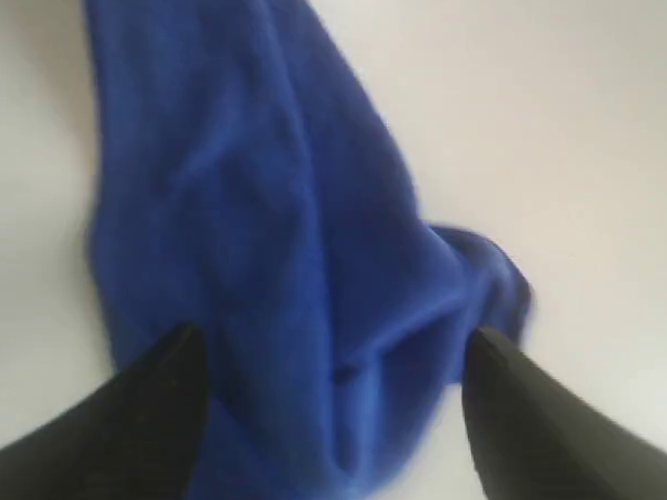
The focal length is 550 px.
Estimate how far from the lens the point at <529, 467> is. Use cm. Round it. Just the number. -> 9
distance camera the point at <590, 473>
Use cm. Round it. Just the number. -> 7
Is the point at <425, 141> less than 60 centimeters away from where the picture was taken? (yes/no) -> yes
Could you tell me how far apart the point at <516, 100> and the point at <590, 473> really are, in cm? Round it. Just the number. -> 26
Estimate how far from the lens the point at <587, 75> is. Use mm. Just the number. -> 304
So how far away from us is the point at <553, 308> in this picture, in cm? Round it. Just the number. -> 28
